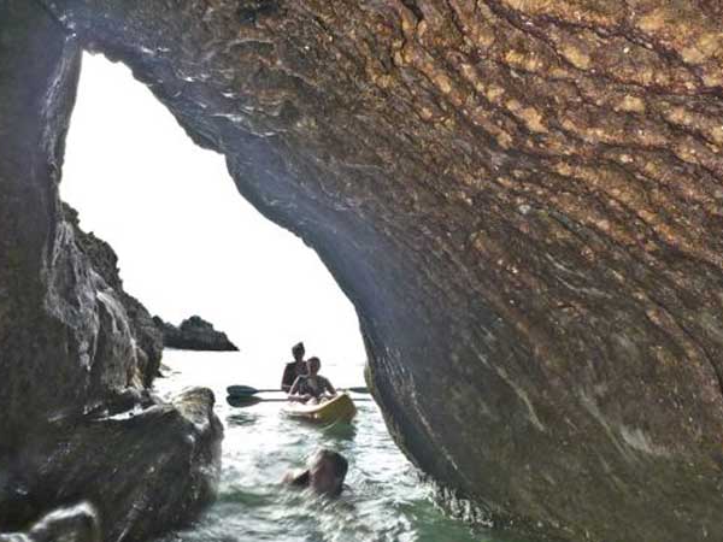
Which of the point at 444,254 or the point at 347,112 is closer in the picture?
the point at 347,112

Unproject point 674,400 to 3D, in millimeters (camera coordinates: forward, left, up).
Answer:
(4149, -2196, -912)

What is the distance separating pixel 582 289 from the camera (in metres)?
4.24

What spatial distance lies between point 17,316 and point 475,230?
3806 mm

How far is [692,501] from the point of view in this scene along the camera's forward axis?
4.33 m

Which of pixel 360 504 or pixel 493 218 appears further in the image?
pixel 360 504

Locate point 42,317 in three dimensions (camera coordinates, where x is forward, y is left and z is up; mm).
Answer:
(4843, 2751, -400)

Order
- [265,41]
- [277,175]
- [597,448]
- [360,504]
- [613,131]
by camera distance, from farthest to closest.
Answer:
1. [360,504]
2. [277,175]
3. [597,448]
4. [265,41]
5. [613,131]

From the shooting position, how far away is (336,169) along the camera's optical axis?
4.93 metres

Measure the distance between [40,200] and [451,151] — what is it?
3444 millimetres

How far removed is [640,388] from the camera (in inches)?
170

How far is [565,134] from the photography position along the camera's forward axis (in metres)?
3.23

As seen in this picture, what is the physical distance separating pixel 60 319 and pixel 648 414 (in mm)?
4912

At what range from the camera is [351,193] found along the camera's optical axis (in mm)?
5169

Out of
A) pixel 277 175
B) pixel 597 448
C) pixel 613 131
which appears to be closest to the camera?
pixel 613 131

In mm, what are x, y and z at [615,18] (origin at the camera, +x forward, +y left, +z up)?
(2637, -1137, 1135)

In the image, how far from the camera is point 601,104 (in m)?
2.98

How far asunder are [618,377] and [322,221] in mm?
3372

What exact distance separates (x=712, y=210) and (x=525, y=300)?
1.82m

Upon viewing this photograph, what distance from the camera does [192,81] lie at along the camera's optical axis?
4812 millimetres

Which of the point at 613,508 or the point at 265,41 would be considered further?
the point at 613,508

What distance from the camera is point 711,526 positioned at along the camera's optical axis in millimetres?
4261

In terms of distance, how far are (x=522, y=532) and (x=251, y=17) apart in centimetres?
528
